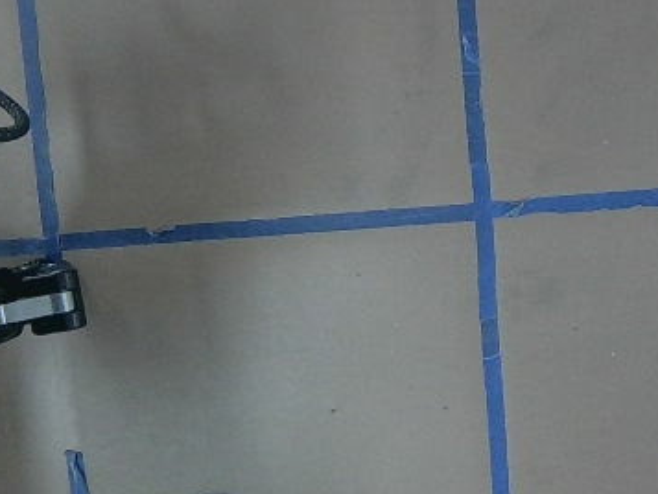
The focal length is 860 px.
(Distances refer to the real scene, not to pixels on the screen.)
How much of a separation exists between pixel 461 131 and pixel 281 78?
0.344 feet

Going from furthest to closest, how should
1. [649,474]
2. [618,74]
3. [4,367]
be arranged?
[4,367] > [649,474] > [618,74]

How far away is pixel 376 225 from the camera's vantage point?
19.09 inches

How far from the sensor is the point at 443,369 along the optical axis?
1.617 ft

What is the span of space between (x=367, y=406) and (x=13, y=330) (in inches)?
7.68

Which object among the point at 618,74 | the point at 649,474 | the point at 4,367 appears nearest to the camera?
the point at 618,74

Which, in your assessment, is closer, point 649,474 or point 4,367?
point 649,474

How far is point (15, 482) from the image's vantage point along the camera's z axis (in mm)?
535

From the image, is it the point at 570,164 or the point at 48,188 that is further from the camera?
the point at 48,188

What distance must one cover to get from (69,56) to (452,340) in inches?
10.54

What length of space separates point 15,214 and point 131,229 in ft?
0.219

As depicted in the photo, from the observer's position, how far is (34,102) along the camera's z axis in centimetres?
49.8

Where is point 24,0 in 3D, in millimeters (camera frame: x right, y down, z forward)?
(-168, -137, 490)

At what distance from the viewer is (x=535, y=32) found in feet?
1.500

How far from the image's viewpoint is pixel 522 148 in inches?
18.42

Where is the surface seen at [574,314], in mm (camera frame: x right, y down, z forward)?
(139, 39, 479)

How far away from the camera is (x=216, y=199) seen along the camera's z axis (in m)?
0.494

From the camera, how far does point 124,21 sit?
1.590 feet

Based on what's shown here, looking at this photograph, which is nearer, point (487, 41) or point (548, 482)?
point (487, 41)

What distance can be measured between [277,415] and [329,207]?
12.5cm

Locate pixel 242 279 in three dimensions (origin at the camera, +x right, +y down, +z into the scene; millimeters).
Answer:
(-49, 18, 499)

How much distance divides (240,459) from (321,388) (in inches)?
2.54

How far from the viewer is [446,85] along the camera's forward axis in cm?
46.8
